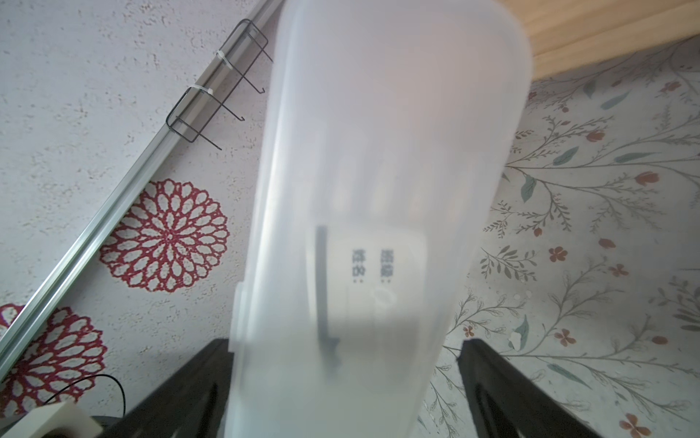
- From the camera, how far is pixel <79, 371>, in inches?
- approx. 17.1 in
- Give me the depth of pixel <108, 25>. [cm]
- approx. 39.3 cm
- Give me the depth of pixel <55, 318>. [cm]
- approx. 40.9 cm
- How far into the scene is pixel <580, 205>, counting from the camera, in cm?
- approx. 27.3 cm
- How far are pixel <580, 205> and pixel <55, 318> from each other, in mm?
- approx. 779 mm
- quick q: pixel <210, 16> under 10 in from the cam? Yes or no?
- no
